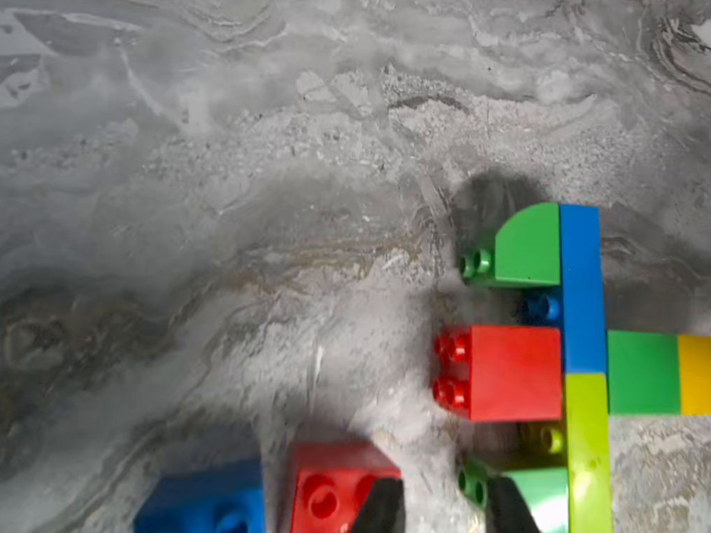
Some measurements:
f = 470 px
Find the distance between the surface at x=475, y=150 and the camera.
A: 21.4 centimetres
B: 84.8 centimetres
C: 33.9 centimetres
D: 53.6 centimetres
A
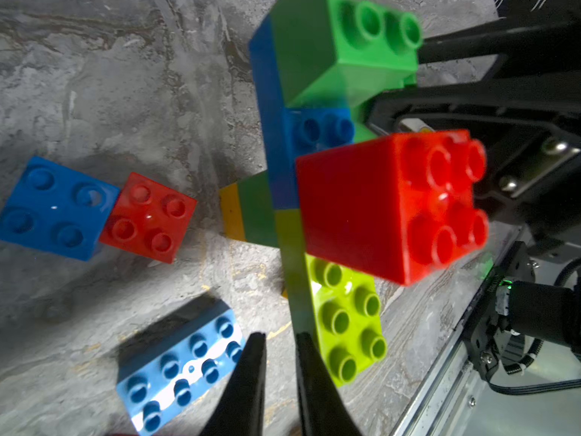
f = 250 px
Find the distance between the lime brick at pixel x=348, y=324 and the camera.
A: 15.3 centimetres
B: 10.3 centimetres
B
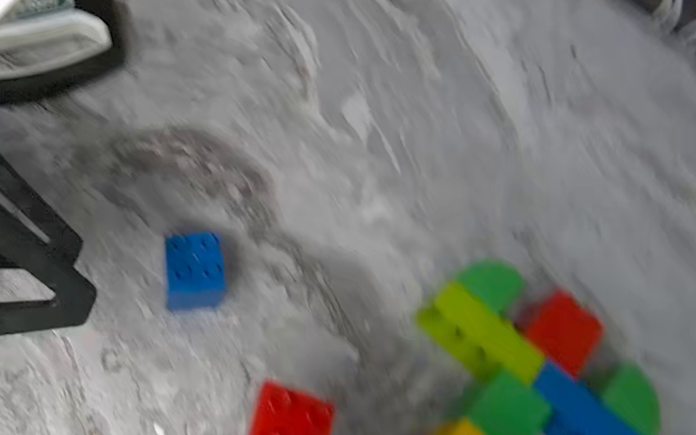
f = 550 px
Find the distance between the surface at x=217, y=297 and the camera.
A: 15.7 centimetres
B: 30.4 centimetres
B
